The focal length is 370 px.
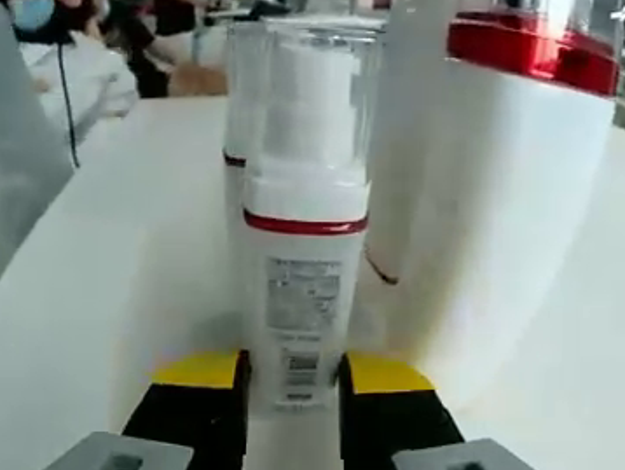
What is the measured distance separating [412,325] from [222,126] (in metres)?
0.353

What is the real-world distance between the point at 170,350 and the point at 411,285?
0.100 meters

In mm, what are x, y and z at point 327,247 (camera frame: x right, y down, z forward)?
(3, 3, 80)

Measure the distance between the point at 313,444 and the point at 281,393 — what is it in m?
0.030

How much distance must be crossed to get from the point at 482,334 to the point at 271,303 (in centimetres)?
5.7

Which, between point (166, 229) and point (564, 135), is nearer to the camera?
point (564, 135)

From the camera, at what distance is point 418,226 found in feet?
0.322

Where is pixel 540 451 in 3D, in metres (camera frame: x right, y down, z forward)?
(0.087, 0.087, 0.105)

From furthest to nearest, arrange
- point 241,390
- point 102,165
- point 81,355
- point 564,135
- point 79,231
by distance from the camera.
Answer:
point 102,165 → point 79,231 → point 81,355 → point 241,390 → point 564,135

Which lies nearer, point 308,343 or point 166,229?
point 308,343

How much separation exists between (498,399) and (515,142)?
115 mm

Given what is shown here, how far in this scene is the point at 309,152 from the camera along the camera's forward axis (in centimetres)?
7.3

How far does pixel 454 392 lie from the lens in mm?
111

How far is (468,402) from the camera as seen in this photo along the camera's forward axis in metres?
0.127

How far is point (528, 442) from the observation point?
0.358 ft

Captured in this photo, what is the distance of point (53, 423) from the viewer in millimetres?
98

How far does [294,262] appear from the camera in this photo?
81 millimetres

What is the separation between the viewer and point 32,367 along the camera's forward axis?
11.4 centimetres

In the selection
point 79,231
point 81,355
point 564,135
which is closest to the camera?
point 564,135

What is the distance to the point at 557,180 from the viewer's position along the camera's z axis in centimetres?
6.5

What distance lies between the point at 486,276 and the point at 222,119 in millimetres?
402

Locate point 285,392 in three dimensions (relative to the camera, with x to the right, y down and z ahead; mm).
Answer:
(-7, 47, 102)
